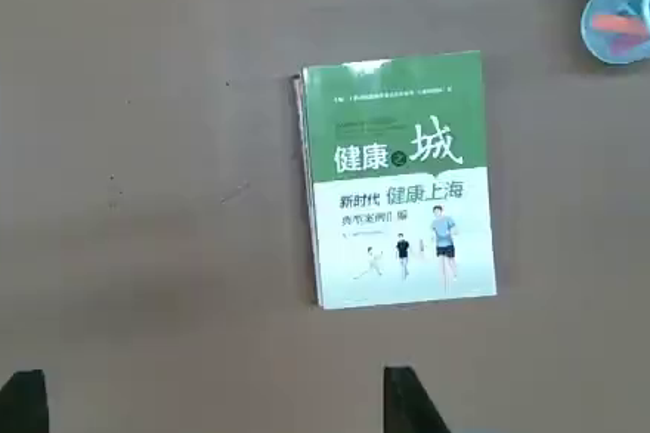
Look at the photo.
need to line the fingers up with the green-and-white book at 398,179, which way, left or right?
A) right
B) left
=> A)
From the tips of the fingers, how far forward along the approach axis is the green-and-white book at 398,179?
A) 0.406 m
B) 0.212 m
=> A)
